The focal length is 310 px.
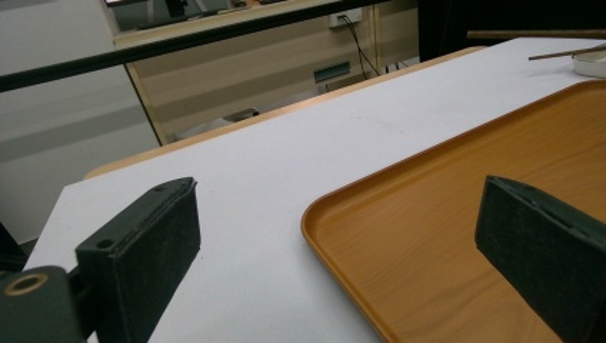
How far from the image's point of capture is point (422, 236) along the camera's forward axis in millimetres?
200

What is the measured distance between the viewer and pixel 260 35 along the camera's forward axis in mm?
1330

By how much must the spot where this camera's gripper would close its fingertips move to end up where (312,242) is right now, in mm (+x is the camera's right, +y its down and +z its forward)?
(-4, 38, 85)

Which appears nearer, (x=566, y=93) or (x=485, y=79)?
(x=566, y=93)

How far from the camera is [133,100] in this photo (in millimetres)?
1214

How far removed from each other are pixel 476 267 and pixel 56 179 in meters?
1.476

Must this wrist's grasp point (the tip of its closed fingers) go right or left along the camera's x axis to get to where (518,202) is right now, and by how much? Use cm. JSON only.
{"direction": "right", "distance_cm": 4.6}

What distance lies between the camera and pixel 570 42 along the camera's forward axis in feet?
1.676

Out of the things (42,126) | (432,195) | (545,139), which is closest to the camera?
(432,195)

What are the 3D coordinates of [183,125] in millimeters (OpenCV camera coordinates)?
(-527, -204, 1359)

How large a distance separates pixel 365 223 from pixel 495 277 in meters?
0.083

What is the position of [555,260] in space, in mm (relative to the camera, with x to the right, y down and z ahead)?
(56, 20, 69)

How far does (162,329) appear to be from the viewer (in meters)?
0.177

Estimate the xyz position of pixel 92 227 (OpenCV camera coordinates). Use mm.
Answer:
(-193, 51, 281)

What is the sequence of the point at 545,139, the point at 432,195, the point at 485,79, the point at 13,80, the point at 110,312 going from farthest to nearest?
the point at 13,80
the point at 485,79
the point at 545,139
the point at 432,195
the point at 110,312

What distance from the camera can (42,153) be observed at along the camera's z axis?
1.147 metres

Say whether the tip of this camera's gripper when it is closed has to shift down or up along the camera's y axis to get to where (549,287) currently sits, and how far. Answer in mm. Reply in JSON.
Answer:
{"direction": "down", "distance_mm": 20}

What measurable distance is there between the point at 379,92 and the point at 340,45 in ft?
3.794

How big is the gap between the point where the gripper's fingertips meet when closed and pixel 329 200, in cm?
12.4

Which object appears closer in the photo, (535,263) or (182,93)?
(535,263)

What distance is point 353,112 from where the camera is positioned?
0.414 meters

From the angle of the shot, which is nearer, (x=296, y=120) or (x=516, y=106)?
(x=516, y=106)

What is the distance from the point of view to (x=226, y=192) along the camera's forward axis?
0.971 ft

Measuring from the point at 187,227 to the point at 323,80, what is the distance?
1.548 m

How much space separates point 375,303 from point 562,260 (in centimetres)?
11.2

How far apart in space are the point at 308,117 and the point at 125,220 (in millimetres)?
372

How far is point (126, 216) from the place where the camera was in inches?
2.75
